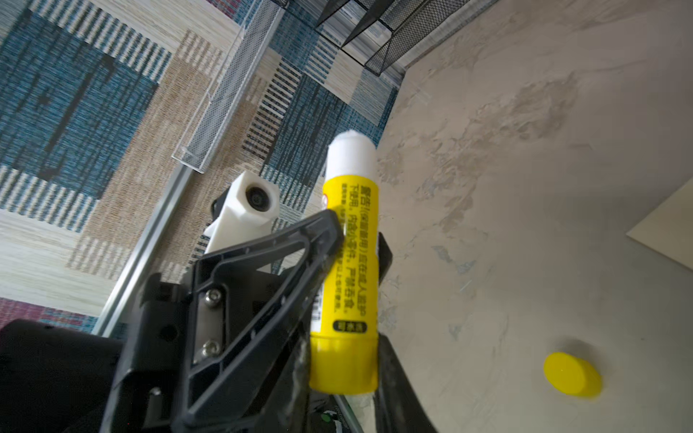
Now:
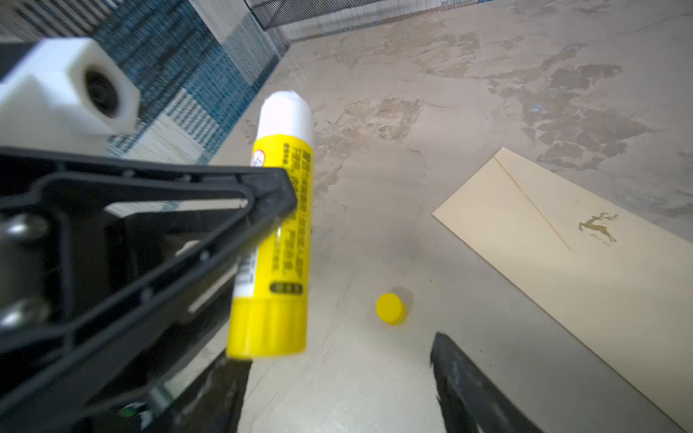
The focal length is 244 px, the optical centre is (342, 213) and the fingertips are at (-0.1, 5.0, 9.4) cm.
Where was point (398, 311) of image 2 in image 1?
[580, 381]
